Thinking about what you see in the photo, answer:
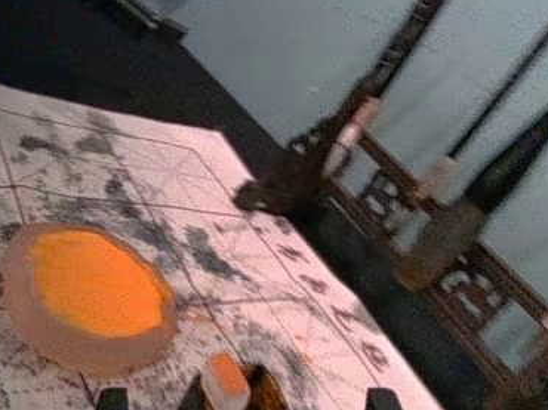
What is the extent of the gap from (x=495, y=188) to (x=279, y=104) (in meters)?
0.374

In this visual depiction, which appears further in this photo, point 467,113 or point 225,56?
point 225,56

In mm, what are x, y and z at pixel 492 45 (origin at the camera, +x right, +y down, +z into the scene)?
(190, -140, 531)

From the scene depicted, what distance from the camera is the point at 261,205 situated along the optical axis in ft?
1.662

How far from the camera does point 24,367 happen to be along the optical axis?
249 millimetres

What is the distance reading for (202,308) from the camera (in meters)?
0.353

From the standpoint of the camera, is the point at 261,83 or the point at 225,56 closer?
the point at 261,83

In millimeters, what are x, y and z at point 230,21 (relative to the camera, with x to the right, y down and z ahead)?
(-58, -241, 770)

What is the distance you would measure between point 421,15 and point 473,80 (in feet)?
0.398

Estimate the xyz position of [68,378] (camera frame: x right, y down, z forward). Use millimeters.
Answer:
(-94, 80, 258)

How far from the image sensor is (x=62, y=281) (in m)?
0.283

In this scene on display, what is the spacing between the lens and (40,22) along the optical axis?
1.984 ft

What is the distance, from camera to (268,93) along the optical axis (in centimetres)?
71.1

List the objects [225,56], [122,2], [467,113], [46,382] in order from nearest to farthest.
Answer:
[46,382] < [122,2] < [467,113] < [225,56]

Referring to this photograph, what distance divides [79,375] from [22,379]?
2.7cm

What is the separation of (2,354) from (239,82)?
0.553 m

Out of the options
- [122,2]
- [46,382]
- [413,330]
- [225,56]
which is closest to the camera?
[46,382]

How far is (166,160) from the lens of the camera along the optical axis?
1.626ft

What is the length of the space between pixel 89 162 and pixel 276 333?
0.615 ft

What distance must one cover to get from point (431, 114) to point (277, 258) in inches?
8.71

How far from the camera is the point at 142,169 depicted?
46.0 cm

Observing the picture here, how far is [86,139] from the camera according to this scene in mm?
450

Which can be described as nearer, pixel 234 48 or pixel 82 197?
pixel 82 197
